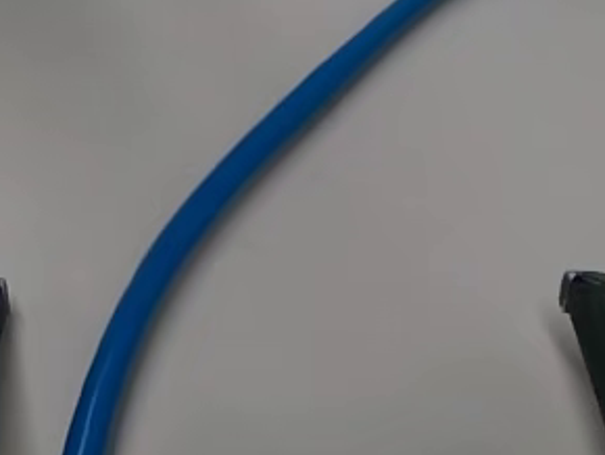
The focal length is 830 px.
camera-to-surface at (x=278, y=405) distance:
107 millimeters
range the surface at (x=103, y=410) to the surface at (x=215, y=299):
25 millimeters
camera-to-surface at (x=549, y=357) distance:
120 millimeters
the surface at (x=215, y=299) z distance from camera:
116 millimeters
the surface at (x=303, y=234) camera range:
126 millimeters
